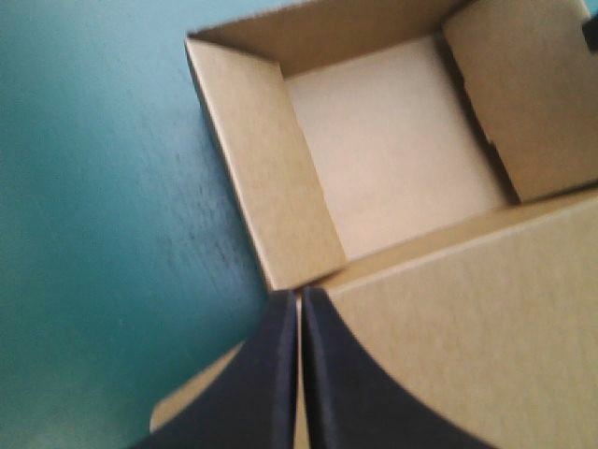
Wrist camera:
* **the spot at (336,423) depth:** 6.3 cm.
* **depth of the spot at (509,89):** 33.9 cm.
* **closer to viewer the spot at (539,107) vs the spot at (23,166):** The spot at (539,107).
